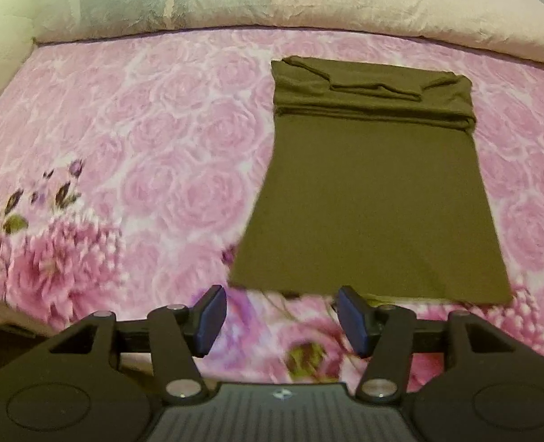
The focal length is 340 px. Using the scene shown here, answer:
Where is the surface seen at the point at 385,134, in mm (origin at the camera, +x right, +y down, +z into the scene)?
(192, -147, 536)

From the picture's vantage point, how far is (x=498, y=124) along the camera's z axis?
21.17 inches

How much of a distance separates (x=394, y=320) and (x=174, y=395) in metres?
0.065

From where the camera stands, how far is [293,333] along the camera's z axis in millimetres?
400

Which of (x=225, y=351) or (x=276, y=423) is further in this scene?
(x=225, y=351)

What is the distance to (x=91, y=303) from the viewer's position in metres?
0.438

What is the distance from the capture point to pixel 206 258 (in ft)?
1.505

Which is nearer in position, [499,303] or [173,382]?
[173,382]

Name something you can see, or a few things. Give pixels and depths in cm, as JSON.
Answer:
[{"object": "olive-brown garment", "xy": [369, 203], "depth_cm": 47.6}, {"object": "pink floral bedspread", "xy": [131, 158], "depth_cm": 56.1}]

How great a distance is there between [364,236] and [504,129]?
396mm

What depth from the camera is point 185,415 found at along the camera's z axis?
5.4cm

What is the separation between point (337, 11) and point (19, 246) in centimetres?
83.0

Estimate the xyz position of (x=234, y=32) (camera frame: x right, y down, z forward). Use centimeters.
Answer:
(-9.5, -46.0, 72.6)

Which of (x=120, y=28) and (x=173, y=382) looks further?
(x=120, y=28)

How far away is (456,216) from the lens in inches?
17.75

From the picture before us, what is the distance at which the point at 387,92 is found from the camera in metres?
0.561

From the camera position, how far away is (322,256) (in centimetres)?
44.4
